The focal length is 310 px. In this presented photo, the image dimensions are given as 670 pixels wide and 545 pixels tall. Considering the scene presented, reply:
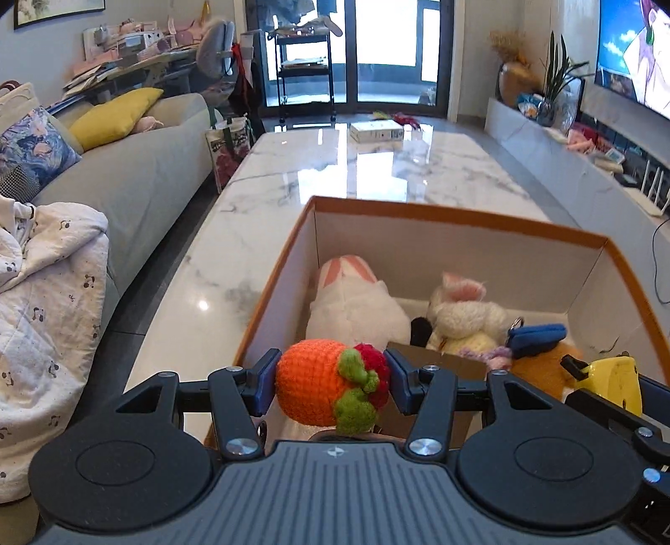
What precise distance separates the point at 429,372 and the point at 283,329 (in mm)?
106

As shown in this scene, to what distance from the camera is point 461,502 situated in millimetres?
41

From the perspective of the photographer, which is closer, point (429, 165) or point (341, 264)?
point (341, 264)

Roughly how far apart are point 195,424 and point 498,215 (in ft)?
0.920

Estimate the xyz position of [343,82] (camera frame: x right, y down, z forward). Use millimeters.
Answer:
(93, -1732, 2305)

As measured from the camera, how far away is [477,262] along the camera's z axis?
9.25 inches

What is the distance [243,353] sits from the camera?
0.436 feet

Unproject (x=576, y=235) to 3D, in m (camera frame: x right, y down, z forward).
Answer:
(0.204, -0.037, 0.197)

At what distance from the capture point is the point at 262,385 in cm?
10.0

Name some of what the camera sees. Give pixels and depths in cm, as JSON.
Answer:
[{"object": "grey sofa", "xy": [125, 180], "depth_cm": 65.2}, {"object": "cream plush", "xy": [465, 314], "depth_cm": 18.2}, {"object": "open orange-rimmed cardboard box", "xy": [460, 218], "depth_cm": 21.5}, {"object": "orange knitted carrot toy", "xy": [314, 385], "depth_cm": 10.6}, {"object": "long white marble table", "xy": [377, 176], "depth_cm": 49.4}, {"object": "white plush rabbit", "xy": [356, 306], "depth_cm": 20.1}]

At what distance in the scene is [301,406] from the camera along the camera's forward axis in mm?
106

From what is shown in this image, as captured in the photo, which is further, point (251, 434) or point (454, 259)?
point (454, 259)

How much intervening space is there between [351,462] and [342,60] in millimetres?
2866

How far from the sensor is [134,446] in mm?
51

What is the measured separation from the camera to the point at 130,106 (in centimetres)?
90.6

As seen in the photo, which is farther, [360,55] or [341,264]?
[360,55]

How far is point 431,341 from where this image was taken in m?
0.201

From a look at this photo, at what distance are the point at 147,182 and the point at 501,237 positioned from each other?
865 millimetres
